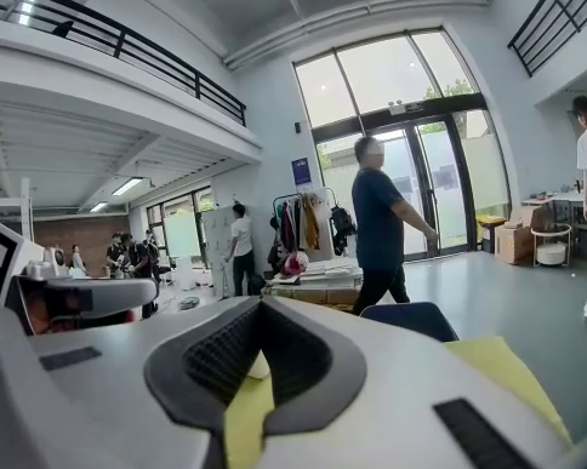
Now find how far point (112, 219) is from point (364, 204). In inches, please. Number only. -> 276.8
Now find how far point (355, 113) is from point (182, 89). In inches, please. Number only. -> 118.3
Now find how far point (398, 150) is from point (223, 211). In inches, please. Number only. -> 134.8
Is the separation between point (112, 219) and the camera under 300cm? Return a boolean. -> false
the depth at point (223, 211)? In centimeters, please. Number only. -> 334.5
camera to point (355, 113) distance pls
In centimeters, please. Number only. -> 294.5
